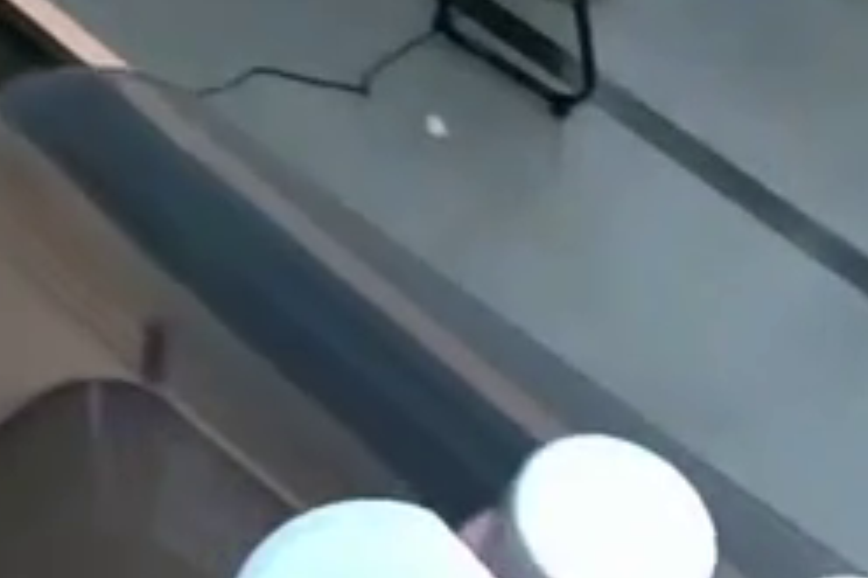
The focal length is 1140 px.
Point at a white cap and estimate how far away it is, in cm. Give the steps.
Position in the image: (607, 537)
Endpoints: (509, 490), (715, 569)
Span in pixels = √((715 - 509)² + (569 - 490)²) = 221 px
Actual span ≈ 2.7 cm
Distance = focal length × actual span / span in pixels = 1140 × 2.7 / 221 = 13.9 cm
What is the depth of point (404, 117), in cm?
162.8
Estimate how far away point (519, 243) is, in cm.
151.5
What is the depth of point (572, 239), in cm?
153.3
